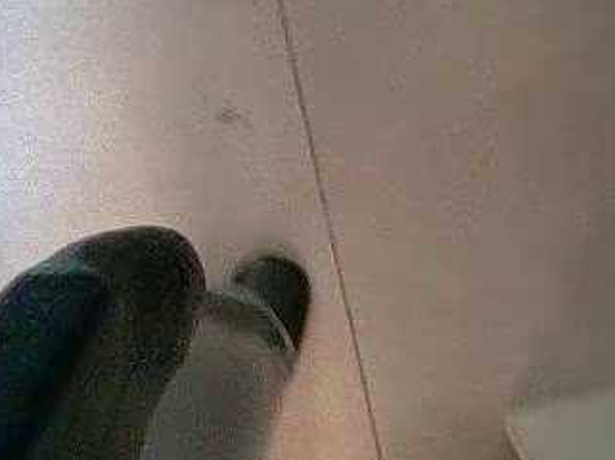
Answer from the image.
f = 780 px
<question>Is point (x=150, y=303) or point (x=315, y=165) the nearer one?</question>
<answer>point (x=150, y=303)</answer>
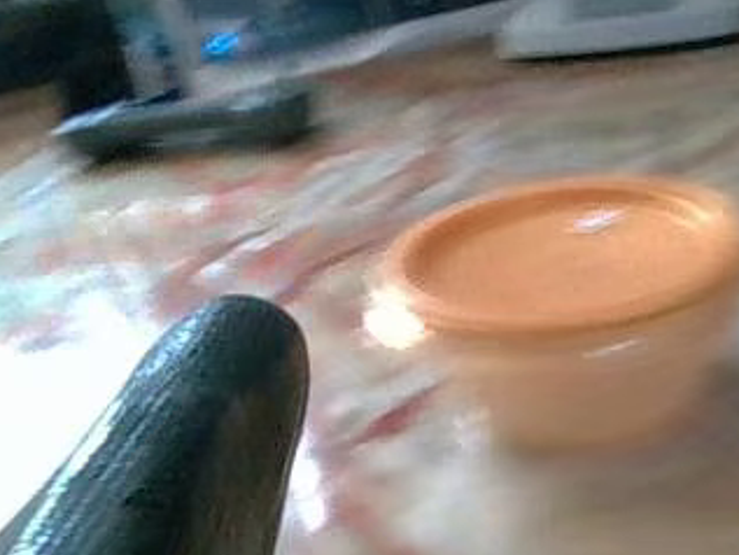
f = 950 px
<question>Is point (x=124, y=525) or point (x=290, y=413) the nearer one?</question>
<answer>point (x=124, y=525)</answer>
